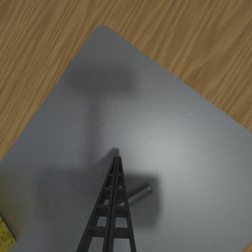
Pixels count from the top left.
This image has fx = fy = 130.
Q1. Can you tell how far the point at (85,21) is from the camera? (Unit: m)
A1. 0.147 m.

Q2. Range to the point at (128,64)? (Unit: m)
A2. 0.145 m.

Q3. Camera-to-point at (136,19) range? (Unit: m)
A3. 0.143 m.

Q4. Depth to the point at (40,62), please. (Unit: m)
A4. 0.152 m.

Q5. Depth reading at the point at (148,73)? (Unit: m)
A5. 0.143 m.

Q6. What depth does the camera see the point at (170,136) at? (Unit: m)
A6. 0.144 m.

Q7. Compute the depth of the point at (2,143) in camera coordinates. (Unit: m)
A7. 0.158 m.

